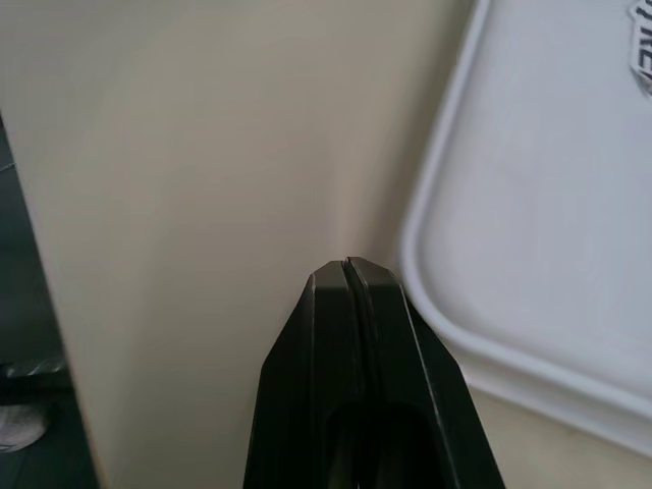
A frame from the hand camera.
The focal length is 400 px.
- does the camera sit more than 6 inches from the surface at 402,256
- no
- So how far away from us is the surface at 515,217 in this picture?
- 4.0 inches
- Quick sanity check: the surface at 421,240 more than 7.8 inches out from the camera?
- no
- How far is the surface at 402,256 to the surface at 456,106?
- 2.1 inches
